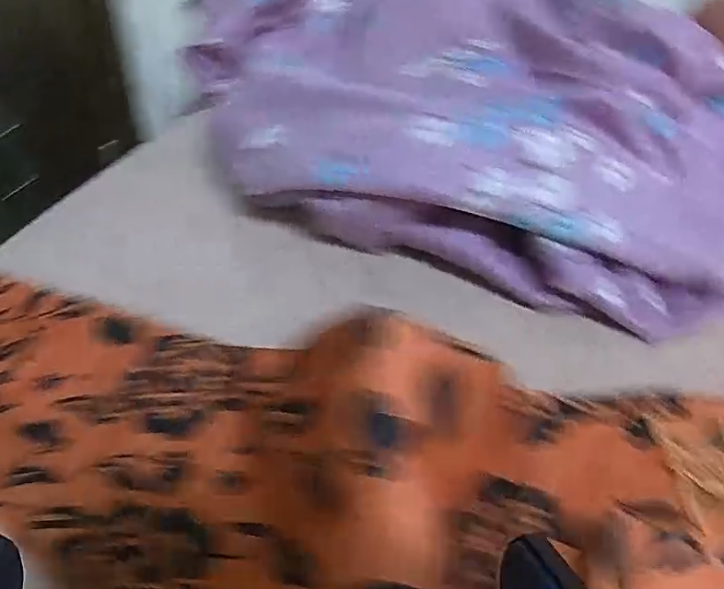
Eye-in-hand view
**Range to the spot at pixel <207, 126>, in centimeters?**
48

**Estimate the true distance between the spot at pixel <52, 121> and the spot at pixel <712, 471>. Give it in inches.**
35

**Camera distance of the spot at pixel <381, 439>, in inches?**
7

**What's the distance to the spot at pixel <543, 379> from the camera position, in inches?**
11

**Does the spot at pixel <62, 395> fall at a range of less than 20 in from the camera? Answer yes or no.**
yes

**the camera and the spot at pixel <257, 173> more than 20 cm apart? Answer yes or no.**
yes

